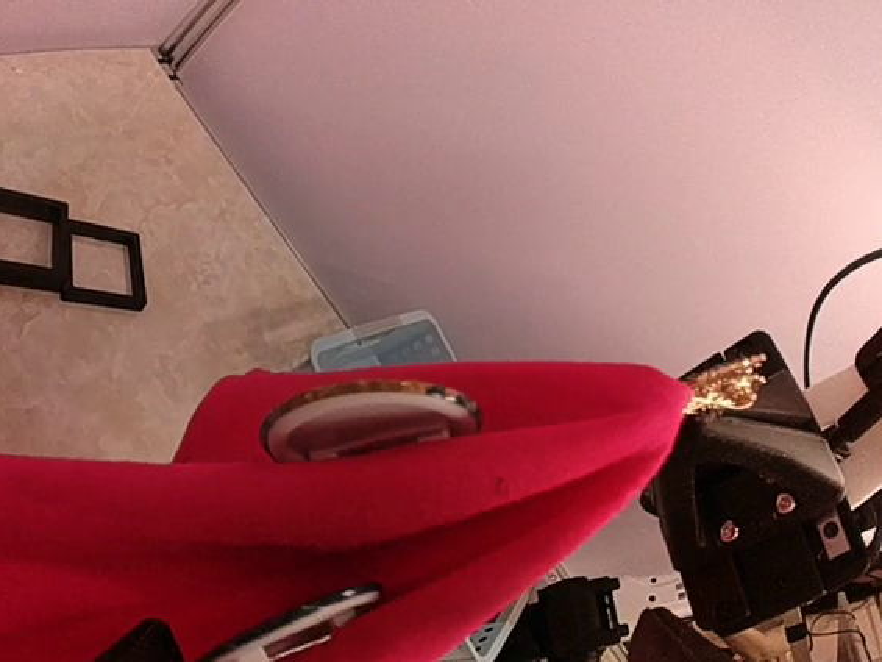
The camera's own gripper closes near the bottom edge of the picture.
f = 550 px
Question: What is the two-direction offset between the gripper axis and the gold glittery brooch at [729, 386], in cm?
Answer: right by 7.3 cm, then up by 4.0 cm

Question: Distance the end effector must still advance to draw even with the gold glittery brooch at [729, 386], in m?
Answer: 0.031 m

